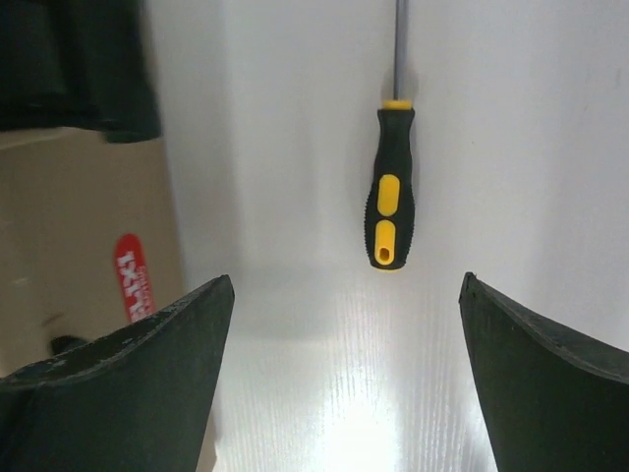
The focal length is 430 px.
From where this photo was taken, how far away is the red sticker seen at column 132, row 278 in mm? Answer in a sentence. From the viewpoint of this photo, the red sticker seen at column 132, row 278 is 249 mm away.
Is the spot at column 428, row 175 more remote from the camera than the spot at column 411, row 424? No.
Could you check which is nearer to the camera, the spot at column 503, row 182 or the spot at column 29, row 259? Answer in a sentence. In the depth comparison of the spot at column 503, row 182 and the spot at column 29, row 259, the closer one is the spot at column 29, row 259.
Tell me how far into the scene the spot at column 328, row 203 sits, measured from the camera. (in mm) Answer in a sentence. The estimated depth of the spot at column 328, row 203 from the camera is 278 mm.
Is the spot at column 621, row 302 more remote from the camera than the spot at column 10, row 323? Yes.
